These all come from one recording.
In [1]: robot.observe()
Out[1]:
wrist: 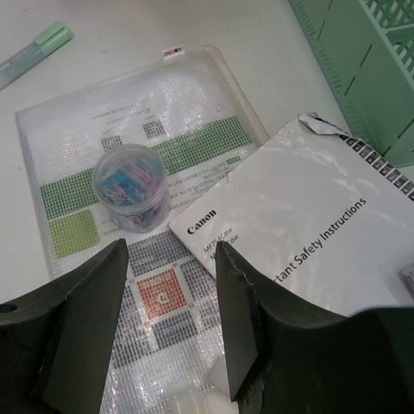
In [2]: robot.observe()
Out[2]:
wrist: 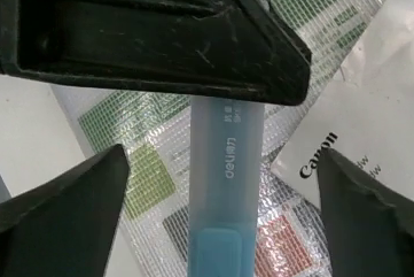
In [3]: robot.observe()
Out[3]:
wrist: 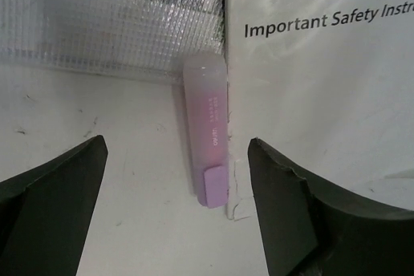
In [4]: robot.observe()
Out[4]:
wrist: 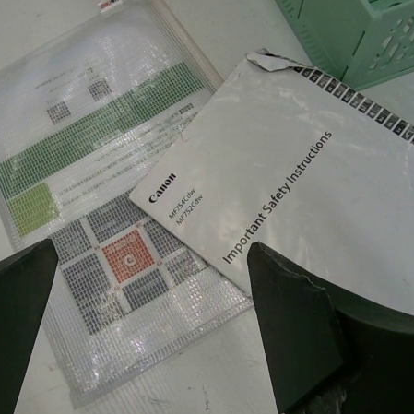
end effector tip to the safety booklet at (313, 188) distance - 18.1 centimeters
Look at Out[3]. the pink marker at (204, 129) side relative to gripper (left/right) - right
